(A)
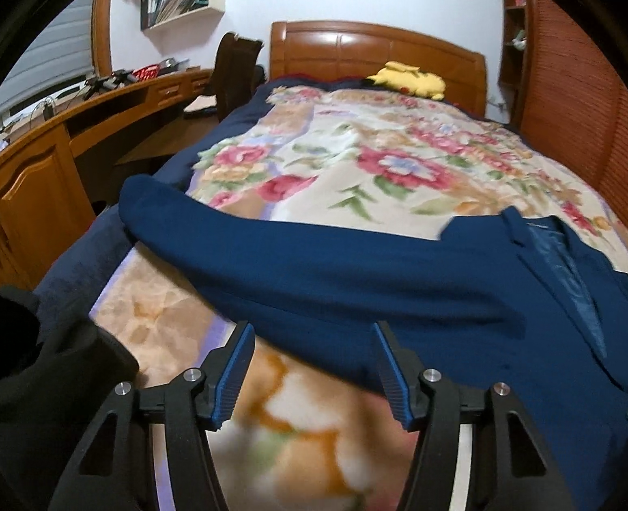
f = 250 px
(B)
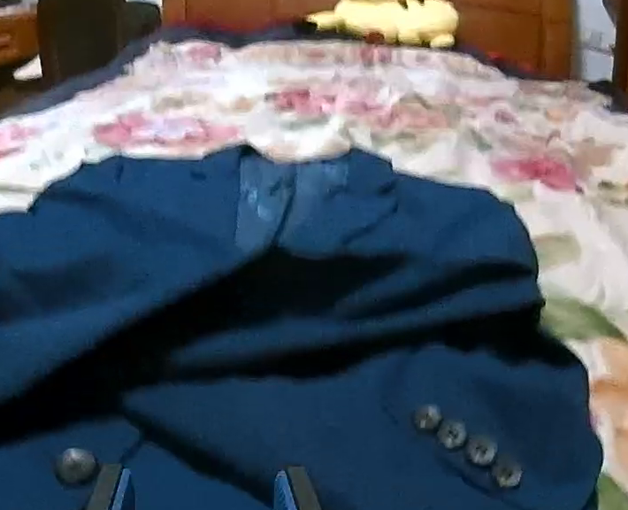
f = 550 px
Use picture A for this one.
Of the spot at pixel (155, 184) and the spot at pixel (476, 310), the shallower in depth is the spot at pixel (476, 310).
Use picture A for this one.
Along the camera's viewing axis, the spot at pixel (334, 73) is 114.9 centimeters out.
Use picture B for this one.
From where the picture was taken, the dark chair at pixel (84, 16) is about 131.3 centimeters away.
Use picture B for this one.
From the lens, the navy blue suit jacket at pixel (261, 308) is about 26.8 centimeters away.
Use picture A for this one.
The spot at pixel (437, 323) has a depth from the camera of 14.5 centimeters.
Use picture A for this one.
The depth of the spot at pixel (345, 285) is 16.4 centimeters.
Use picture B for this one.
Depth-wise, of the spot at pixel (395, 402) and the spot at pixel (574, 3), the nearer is the spot at pixel (395, 402).
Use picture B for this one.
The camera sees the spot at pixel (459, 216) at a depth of 43.9 centimeters.
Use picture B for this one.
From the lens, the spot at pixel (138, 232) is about 40.8 centimeters away.
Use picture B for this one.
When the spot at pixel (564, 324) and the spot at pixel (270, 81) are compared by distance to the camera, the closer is the spot at pixel (564, 324).
